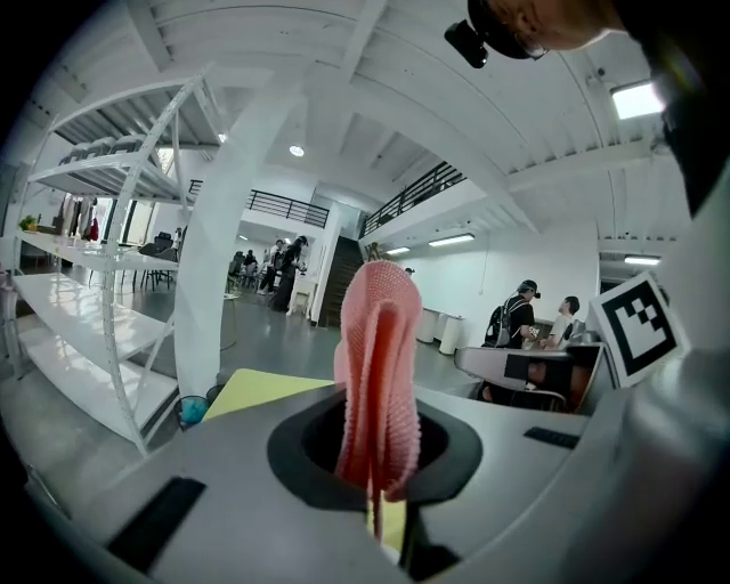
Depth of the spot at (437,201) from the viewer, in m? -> Approximately 2.639 m.
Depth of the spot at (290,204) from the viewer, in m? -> Approximately 5.123 m.
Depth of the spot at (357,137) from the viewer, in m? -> Approximately 3.717 m.
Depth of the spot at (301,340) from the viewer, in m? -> Approximately 2.189 m.
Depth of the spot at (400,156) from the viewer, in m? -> Approximately 4.158 m.
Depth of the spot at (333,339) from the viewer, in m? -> Approximately 2.518 m.
